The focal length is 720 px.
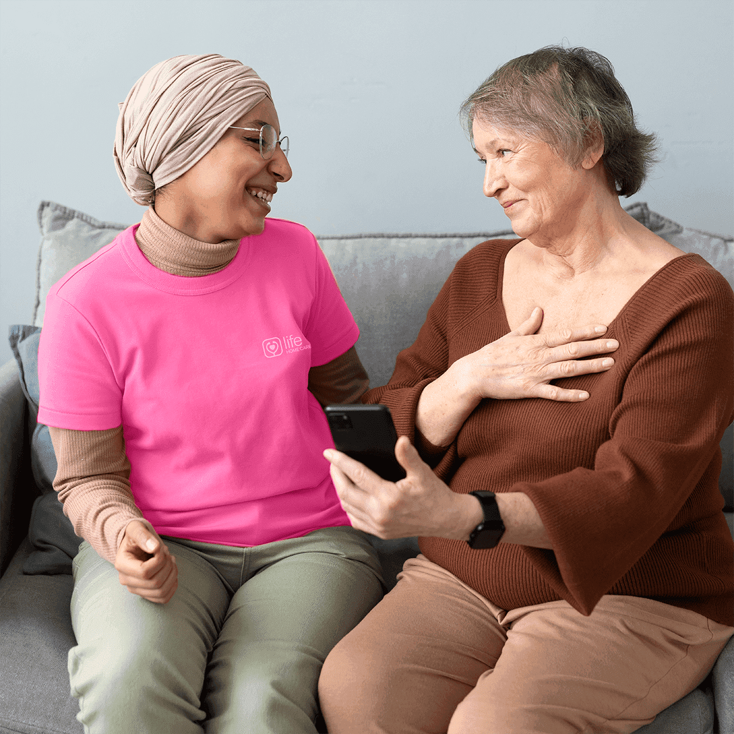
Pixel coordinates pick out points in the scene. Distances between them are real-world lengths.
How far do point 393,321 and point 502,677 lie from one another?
0.85m

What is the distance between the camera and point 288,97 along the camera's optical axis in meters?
1.90

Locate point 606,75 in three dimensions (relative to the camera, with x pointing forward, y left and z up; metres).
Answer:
(1.23, -0.41, 0.50)

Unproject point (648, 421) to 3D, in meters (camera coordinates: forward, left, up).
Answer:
(1.06, -0.42, -0.08)

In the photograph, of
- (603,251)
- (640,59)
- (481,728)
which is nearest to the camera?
(481,728)

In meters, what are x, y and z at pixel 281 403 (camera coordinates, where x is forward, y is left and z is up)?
(1.31, 0.16, -0.07)

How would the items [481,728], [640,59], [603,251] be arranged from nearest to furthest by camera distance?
[481,728], [603,251], [640,59]

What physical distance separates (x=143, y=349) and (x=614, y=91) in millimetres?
924

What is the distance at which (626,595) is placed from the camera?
1.17 metres

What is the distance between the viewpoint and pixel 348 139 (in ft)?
6.31

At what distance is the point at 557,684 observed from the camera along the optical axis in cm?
105

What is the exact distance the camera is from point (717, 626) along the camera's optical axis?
118cm

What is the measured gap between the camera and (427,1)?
1.80m

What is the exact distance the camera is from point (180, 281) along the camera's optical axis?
1275 mm

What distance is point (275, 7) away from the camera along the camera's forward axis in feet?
6.02

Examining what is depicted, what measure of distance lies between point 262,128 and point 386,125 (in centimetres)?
76

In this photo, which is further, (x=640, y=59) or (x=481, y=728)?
(x=640, y=59)

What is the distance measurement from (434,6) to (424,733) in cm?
163

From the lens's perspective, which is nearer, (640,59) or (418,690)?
(418,690)

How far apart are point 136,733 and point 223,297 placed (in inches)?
27.9

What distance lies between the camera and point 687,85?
5.96 ft

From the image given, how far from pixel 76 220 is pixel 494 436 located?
1.14 meters

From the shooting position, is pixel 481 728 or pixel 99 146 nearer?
pixel 481 728
